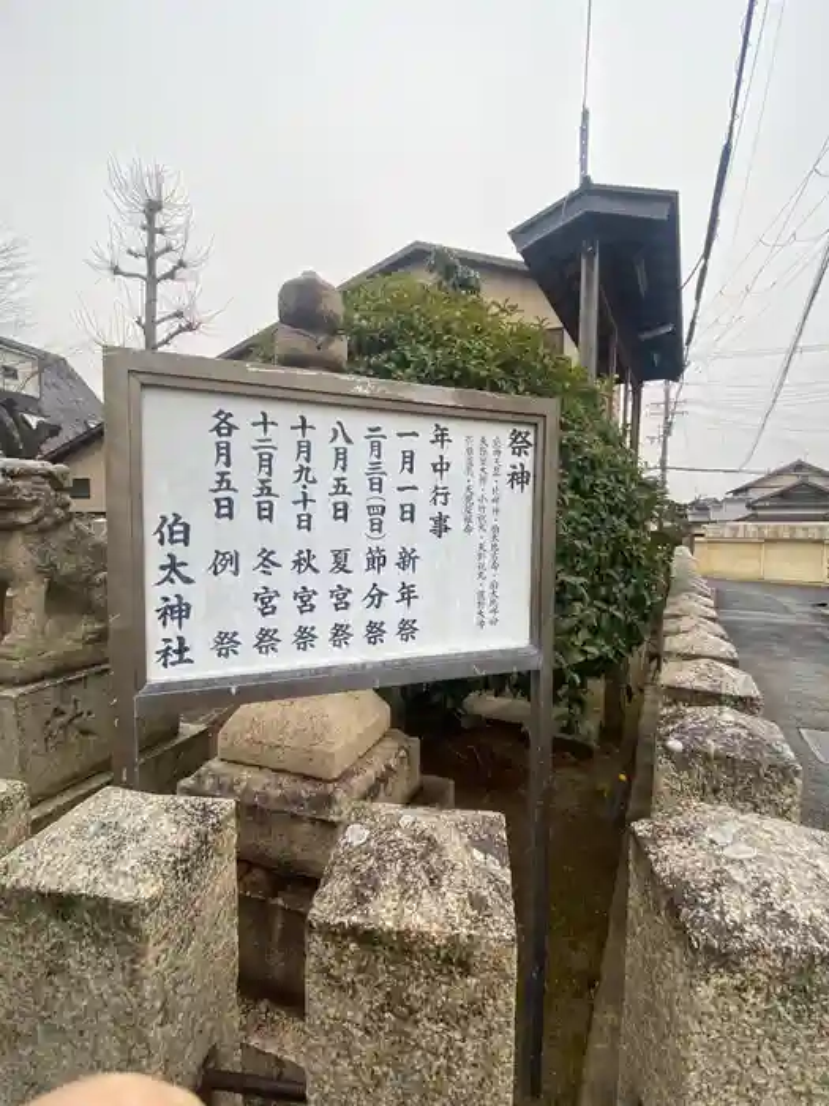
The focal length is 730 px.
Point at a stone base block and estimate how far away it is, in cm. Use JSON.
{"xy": [305, 803], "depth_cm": 216.4}
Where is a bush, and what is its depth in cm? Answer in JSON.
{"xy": [589, 458], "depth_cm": 360.0}
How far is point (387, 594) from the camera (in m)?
1.946
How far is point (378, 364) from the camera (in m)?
3.398
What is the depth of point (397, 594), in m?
1.953
